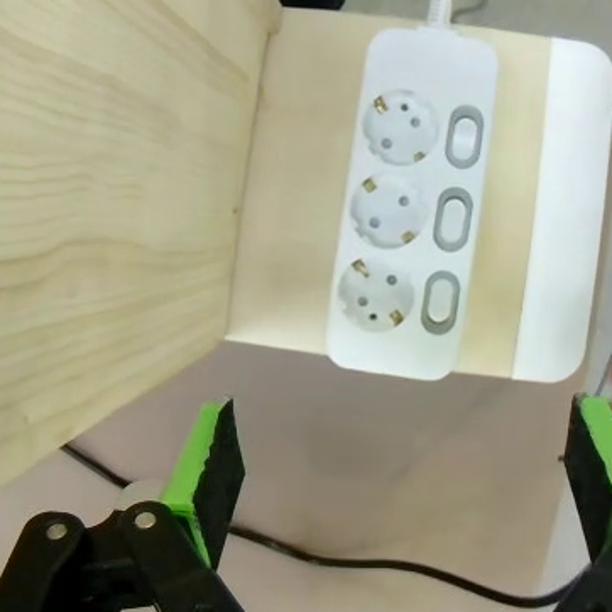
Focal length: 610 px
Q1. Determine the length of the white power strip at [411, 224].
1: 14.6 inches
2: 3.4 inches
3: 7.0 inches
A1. 3

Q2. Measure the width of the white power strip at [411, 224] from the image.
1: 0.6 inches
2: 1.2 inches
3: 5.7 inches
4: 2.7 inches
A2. 4

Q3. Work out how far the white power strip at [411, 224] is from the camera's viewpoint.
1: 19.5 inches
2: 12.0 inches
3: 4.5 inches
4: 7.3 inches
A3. 2

